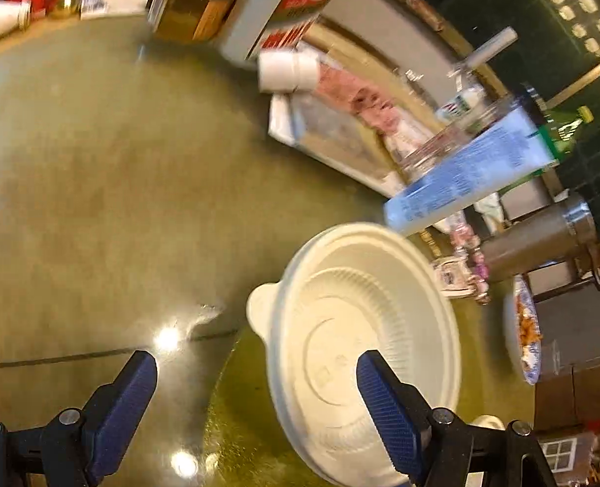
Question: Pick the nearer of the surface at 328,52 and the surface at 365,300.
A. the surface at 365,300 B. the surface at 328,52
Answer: A

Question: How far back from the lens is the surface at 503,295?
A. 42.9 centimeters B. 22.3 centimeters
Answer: A

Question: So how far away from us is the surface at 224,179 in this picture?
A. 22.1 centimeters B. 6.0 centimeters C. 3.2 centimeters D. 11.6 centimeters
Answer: A

